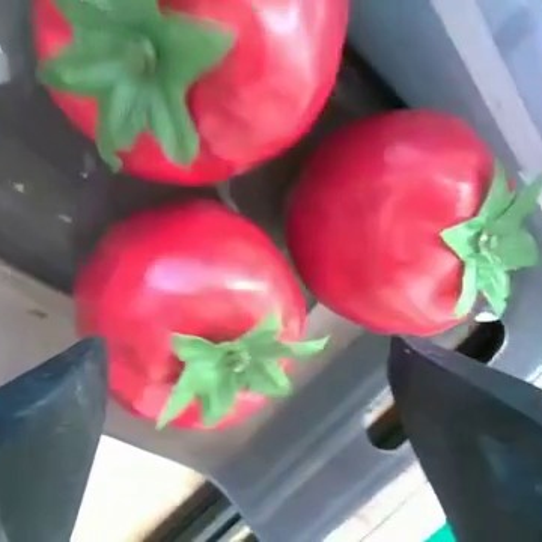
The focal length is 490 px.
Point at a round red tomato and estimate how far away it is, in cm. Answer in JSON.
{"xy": [188, 295], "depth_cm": 13.1}
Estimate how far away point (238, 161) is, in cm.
11.9
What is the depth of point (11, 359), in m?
0.19
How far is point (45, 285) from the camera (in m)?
0.18
